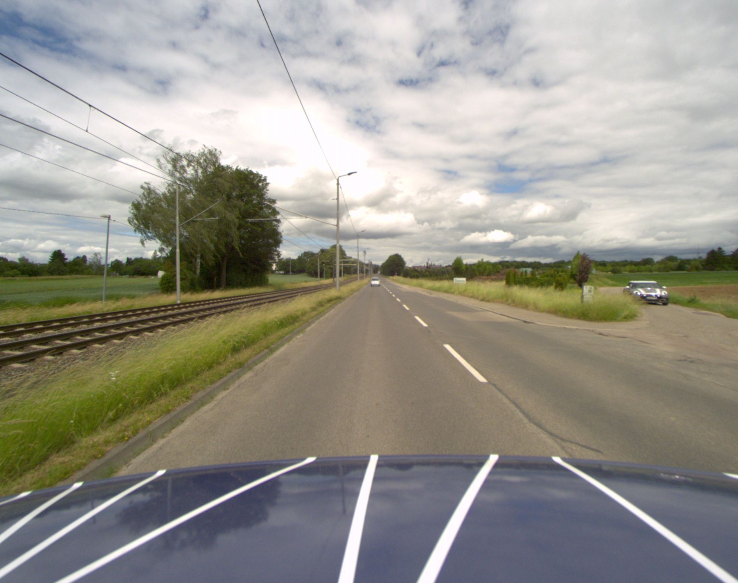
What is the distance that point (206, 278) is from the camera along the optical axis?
46272 mm

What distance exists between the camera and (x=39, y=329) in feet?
41.3

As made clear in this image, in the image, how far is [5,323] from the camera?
1409 cm

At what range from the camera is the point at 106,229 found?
21509mm

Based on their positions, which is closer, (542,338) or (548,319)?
(542,338)

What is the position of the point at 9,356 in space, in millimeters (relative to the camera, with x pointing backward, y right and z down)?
(-8656, -8556, 1533)

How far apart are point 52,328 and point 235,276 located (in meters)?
38.0

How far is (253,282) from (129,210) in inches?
878

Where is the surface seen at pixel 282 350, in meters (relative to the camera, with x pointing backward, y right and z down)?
(-8.32, -2.01, 1.37)

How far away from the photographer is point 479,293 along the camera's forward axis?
25.4 m

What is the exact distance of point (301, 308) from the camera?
12.2m

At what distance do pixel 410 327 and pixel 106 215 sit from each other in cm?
2039

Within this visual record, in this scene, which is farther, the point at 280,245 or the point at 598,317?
the point at 280,245

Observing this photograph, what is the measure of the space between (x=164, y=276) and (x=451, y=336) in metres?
34.3

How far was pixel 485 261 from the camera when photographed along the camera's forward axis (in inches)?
3106

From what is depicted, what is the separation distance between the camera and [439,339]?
29.7ft

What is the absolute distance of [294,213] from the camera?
25.4 m

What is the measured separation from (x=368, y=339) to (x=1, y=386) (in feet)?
23.1

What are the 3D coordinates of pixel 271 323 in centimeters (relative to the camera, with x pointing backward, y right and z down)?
(-909, -248, 79)

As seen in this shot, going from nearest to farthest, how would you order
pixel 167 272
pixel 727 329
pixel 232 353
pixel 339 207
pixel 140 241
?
1. pixel 232 353
2. pixel 727 329
3. pixel 339 207
4. pixel 167 272
5. pixel 140 241

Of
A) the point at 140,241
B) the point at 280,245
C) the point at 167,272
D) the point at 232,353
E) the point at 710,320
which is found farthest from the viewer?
the point at 280,245

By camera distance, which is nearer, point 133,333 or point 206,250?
point 133,333

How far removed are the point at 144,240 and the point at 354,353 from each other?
1626 inches
